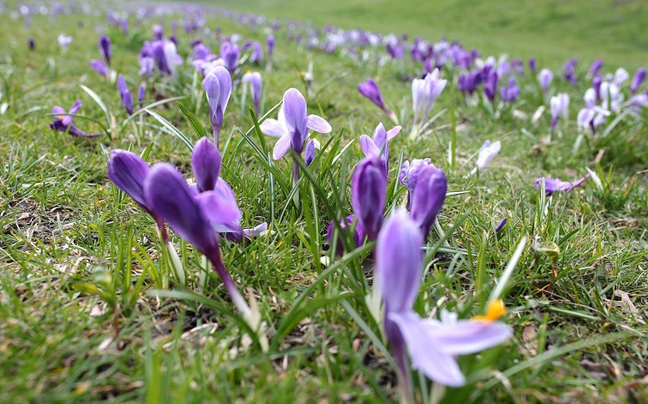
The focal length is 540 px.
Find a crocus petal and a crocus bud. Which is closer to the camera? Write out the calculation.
Crocus petal: pixel (399, 261), depth ~ 20.7 cm
Crocus bud: pixel (370, 195), depth ~ 24.7 cm
Depths: 20.7 < 24.7
Answer: crocus petal
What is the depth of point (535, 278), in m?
0.317
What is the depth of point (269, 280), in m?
0.300
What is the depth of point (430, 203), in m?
0.263
